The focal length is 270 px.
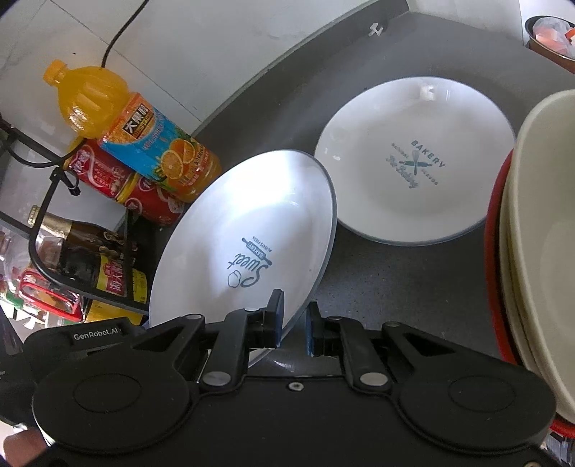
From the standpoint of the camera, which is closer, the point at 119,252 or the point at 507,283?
the point at 507,283

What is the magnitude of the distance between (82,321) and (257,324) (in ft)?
0.990

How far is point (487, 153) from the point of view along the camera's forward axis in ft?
0.556

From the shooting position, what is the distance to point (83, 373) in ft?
0.148

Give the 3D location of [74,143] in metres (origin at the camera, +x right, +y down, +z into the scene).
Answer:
(-0.292, -0.126, 0.248)

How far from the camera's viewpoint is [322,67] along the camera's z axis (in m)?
0.357

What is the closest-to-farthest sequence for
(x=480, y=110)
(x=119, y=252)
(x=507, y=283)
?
(x=507, y=283)
(x=480, y=110)
(x=119, y=252)

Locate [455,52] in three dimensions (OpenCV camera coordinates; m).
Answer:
(0.209, -0.242, 0.238)

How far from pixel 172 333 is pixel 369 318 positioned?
15.0cm

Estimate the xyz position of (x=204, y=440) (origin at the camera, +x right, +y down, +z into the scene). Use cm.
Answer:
(-1.7, 3.7, 3.7)

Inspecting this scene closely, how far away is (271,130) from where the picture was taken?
34.9cm

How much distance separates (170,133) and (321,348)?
12.08 inches

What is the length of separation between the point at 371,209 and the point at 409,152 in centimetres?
6.9

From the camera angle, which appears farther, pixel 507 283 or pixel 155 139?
pixel 155 139

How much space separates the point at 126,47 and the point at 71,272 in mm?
295

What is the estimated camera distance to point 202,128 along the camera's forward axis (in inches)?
14.43

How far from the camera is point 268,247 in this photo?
0.634 ft

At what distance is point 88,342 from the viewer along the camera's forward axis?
0.124 m

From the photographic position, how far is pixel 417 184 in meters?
0.203

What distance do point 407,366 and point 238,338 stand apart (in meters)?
0.050

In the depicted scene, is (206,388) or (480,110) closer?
(206,388)

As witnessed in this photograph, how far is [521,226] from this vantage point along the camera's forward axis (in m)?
0.065

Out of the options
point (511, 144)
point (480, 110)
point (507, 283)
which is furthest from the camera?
point (480, 110)
